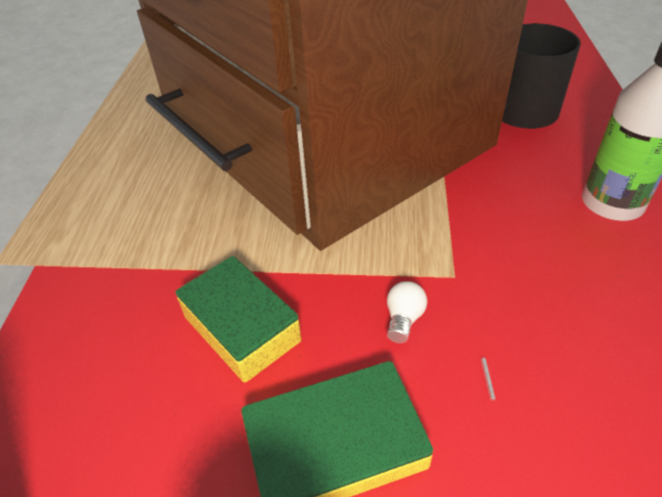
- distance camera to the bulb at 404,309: 42.9 centimetres.
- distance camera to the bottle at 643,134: 45.9 centimetres.
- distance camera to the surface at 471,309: 45.9 centimetres.
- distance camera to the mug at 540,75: 59.0 centimetres.
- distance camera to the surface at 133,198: 57.6 centimetres.
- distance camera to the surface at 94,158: 63.0 centimetres.
